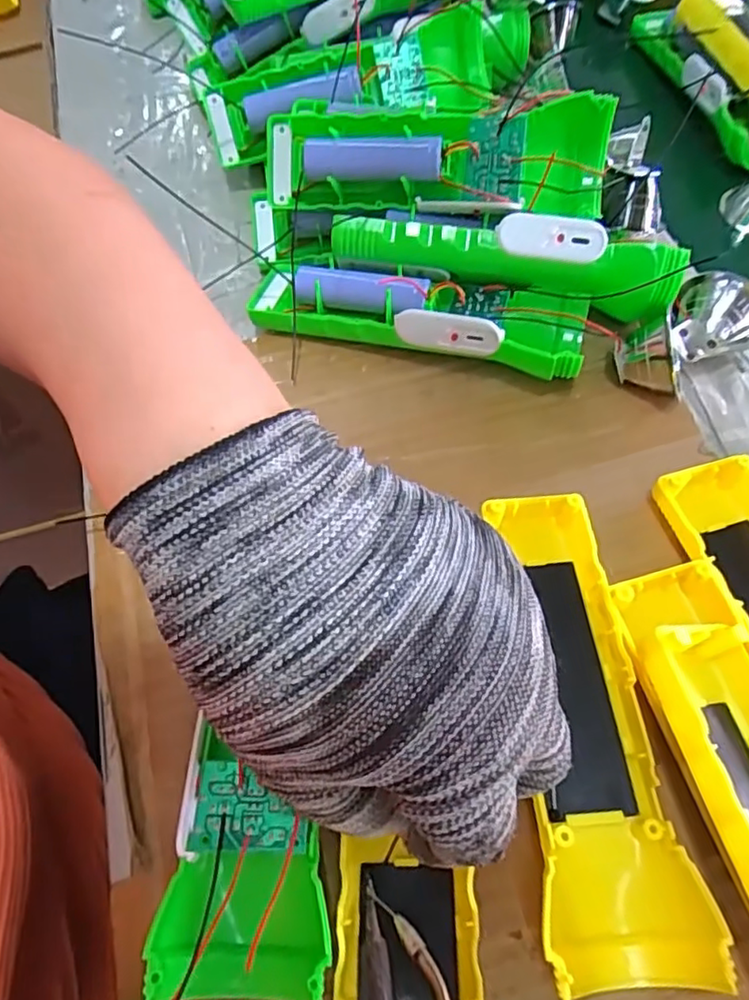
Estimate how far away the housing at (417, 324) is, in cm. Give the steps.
Edges: (255, 290), (583, 343)
Actual span ≈ 16.1 cm
Apparent span = √((583 - 255)² + (343 - 290)²) = 332 px
Focal length ≈ 610 px
Depth = focal length · actual span / apparent span = 610 · 16.1 / 332 = 29.6 cm
